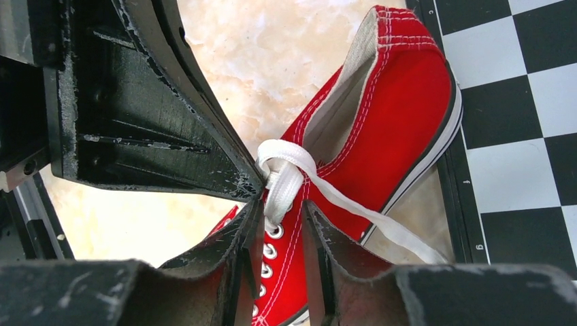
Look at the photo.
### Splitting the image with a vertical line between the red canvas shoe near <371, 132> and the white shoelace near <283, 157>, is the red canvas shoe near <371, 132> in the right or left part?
Right.

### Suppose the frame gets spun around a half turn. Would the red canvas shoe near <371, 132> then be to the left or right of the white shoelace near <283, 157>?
Left.

